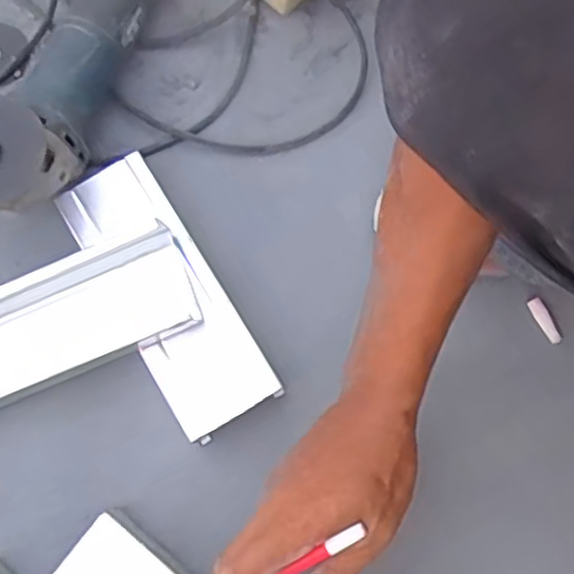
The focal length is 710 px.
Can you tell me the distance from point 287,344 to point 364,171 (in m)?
0.160

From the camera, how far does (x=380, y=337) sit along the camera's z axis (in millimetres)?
428

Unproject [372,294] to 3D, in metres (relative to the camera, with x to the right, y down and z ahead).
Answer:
(0.052, 0.004, 0.429)

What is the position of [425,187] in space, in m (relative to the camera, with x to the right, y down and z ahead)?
(0.077, -0.055, 0.391)

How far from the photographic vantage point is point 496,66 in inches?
6.24

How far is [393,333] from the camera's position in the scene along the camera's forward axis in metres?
0.420

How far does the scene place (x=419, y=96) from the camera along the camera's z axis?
0.619 feet

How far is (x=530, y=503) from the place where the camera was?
0.523m

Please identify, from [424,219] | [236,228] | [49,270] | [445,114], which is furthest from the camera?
[236,228]

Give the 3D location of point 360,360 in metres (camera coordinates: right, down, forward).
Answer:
(0.046, 0.045, 0.442)

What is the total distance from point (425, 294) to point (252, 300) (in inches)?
7.58

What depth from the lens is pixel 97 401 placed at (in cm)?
56.0

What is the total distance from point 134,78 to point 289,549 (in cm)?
40.6

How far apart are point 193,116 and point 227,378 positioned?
230 millimetres

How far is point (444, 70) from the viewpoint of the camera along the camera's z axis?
0.569 feet

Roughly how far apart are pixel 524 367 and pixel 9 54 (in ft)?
1.656

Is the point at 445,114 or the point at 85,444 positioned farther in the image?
the point at 85,444

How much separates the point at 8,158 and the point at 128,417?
21.2 centimetres

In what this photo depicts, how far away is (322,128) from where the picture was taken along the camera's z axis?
59.6 cm

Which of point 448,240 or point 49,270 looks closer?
point 448,240

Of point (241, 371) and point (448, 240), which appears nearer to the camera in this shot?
point (448, 240)

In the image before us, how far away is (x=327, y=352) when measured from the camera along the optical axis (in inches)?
22.36

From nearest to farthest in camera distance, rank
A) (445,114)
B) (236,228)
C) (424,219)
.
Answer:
(445,114) → (424,219) → (236,228)
